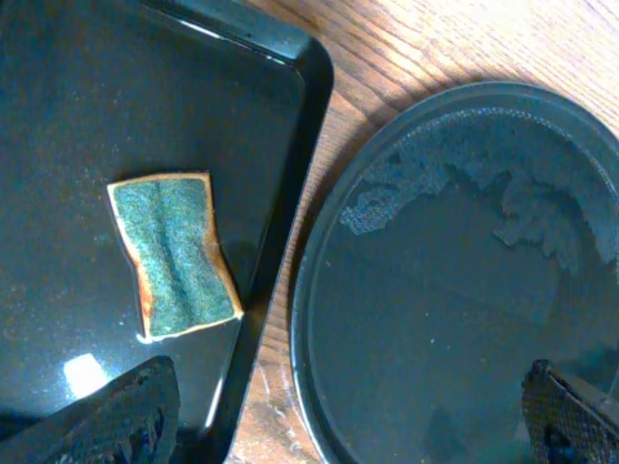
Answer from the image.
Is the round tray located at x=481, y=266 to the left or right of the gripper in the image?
right
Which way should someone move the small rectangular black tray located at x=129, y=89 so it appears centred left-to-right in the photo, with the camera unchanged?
right
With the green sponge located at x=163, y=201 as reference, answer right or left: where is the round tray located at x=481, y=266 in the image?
right
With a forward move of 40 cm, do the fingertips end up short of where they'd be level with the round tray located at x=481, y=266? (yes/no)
No
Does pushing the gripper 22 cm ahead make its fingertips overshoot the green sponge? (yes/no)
Yes
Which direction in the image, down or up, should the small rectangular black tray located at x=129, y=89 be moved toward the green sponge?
down
